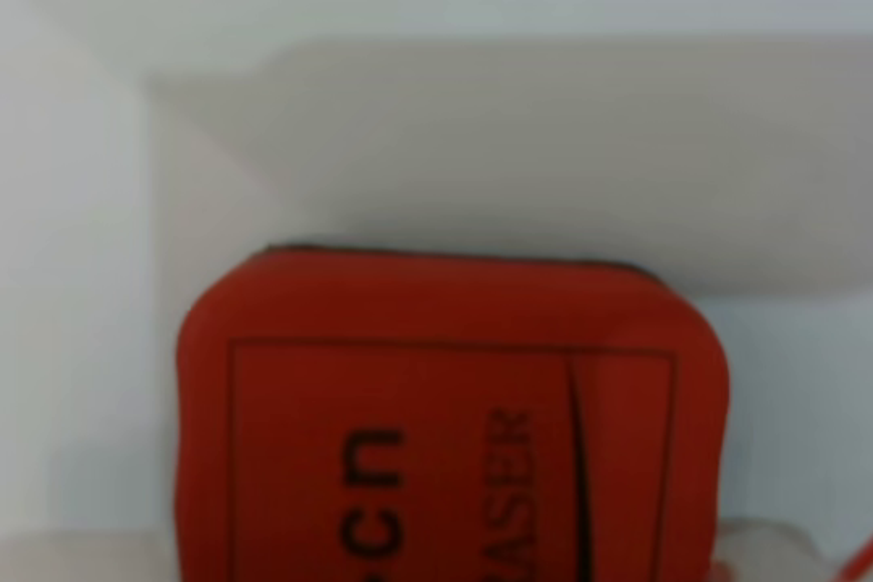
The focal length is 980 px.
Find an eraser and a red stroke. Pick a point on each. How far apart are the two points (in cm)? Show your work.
Eraser: pixel (448, 518), depth ≈ 11.3 cm
Red stroke: pixel (851, 574), depth ≈ 15.3 cm
Gap across the image ≈ 6.5 cm
Depth gap = 15.3 - 11.3 = 4.0 cm
Distance = √(gap across the image² + depth gap²) = √(6.5² + 4.0²) = 7.6 cm
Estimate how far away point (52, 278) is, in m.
0.138
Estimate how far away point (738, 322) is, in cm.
14.3
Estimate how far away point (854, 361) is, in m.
0.144
